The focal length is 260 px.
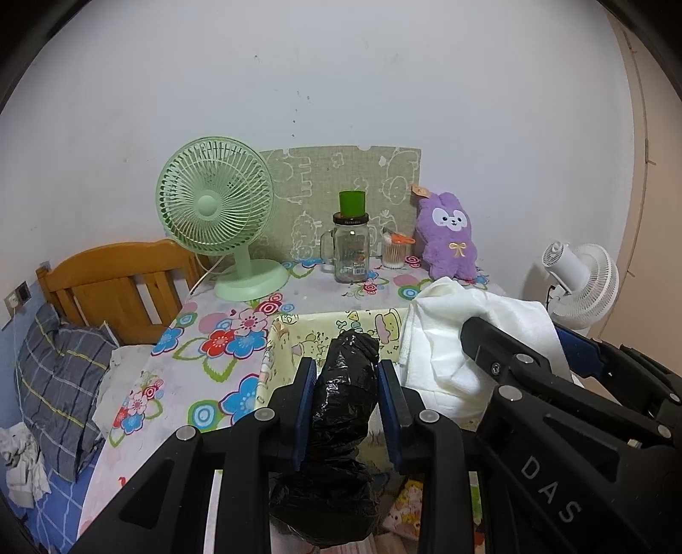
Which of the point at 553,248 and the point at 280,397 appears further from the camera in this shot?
the point at 553,248

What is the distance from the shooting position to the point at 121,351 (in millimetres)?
500

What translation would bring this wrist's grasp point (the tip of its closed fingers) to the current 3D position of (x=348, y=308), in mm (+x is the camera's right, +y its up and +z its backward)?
(10, 15, -346)

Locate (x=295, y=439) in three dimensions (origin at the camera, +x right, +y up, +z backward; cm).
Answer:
(-1.4, -4.1, -6.7)

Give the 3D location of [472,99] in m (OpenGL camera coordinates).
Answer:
(0.326, 0.502, -0.464)

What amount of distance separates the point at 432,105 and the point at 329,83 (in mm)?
247

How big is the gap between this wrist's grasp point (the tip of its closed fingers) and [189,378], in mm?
309

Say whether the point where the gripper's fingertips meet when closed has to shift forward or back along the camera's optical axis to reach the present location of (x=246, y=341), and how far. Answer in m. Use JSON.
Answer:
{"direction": "forward", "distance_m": 0.270}

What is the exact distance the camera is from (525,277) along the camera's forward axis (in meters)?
0.748

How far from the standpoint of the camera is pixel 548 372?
64 millimetres

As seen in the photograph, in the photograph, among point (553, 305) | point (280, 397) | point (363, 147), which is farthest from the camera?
point (553, 305)

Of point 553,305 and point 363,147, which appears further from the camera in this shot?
point 553,305

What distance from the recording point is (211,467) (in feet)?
0.198

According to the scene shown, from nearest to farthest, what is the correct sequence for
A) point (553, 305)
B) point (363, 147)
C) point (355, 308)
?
point (355, 308)
point (363, 147)
point (553, 305)

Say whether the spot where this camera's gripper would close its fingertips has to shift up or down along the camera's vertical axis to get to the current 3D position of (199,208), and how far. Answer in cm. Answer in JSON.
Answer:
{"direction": "up", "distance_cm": 17.7}

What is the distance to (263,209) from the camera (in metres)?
0.414

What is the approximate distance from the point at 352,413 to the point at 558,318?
83.5 centimetres

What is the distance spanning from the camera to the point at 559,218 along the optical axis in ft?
2.101

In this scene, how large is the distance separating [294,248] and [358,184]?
0.228 metres

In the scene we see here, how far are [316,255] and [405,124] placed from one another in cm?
40.0

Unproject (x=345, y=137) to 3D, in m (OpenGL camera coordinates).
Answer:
(0.003, 0.367, -0.520)

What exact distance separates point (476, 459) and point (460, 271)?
55.0 cm

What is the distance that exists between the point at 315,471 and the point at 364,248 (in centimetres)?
47.3

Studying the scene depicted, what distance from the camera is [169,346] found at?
383 mm

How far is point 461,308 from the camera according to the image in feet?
0.363

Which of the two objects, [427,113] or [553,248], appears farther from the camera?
[553,248]

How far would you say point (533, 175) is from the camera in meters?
0.568
